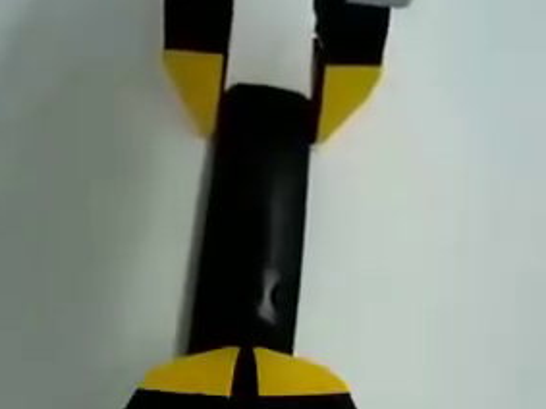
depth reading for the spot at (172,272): 153 millimetres
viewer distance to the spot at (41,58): 167 millimetres
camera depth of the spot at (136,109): 168 millimetres
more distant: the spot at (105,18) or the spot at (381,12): the spot at (105,18)
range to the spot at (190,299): 152 millimetres
